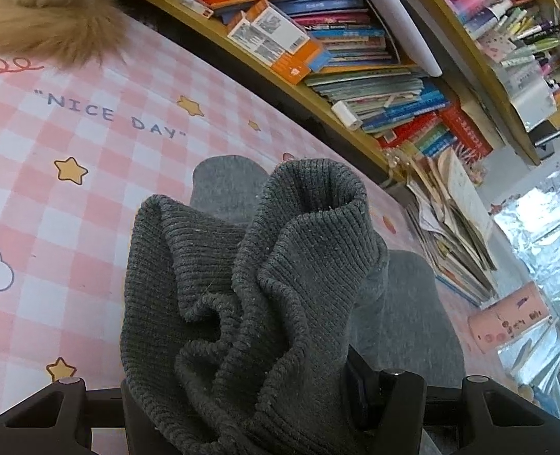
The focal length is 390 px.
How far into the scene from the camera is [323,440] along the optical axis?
8.2 centimetres

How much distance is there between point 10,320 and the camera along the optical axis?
6.06 inches

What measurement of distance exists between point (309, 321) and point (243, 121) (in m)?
0.432

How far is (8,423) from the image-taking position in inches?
2.43

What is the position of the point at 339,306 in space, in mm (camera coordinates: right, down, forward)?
(16, 20, 98)

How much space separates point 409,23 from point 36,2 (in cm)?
49.2

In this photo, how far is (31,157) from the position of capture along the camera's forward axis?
219 millimetres

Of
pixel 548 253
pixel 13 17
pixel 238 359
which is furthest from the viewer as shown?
pixel 548 253

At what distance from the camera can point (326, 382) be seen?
3.55 inches

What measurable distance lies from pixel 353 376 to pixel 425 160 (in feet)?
2.654

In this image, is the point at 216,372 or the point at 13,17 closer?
the point at 216,372

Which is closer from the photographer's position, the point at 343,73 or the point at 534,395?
the point at 343,73

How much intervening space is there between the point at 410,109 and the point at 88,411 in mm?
799

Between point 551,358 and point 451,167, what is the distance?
2.667 m

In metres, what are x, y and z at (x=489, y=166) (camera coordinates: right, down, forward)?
(0.537, -0.166, 0.884)

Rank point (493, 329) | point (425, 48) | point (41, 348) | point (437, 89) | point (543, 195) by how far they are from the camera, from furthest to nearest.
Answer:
point (543, 195), point (437, 89), point (493, 329), point (425, 48), point (41, 348)

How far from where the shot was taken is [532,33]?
0.542 meters

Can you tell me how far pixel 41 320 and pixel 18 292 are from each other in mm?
20

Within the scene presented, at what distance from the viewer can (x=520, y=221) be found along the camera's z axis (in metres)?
1.453

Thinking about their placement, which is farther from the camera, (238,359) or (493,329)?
(493,329)

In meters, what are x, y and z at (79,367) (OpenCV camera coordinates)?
(-0.102, 0.070, 0.168)

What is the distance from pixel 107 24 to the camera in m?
0.357

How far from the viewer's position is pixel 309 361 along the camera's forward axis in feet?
0.285
